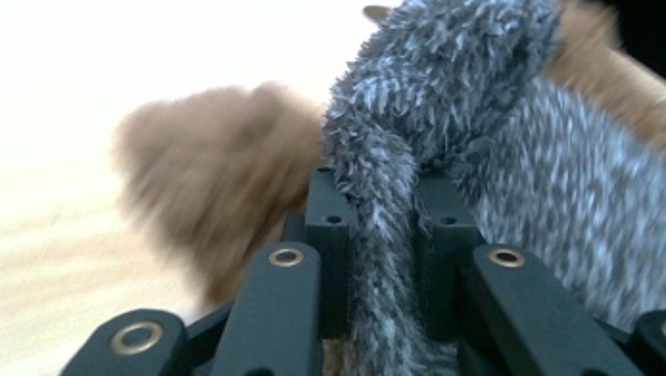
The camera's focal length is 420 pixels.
Camera-wise, the surface at column 50, row 75 or the surface at column 490, row 108, which is closer? -> The surface at column 490, row 108.
Would you say the surface at column 496, row 173 sits under 20 centimetres away from the camera? -> Yes.
Now find how far the surface at column 490, row 108 is from the surface at column 198, row 77. -> 26.0 centimetres.
depth from camera for the surface at column 198, row 77 -> 31.7 centimetres.
What depth would a depth sensor at the camera report for the surface at column 29, row 319? -> 18.6 centimetres.
At what distance from the camera does the surface at column 505, row 27 appear? -> 9.7 centimetres.
I want to know how far the surface at column 496, row 173 is from the surface at column 50, row 75. -> 30.9 centimetres.
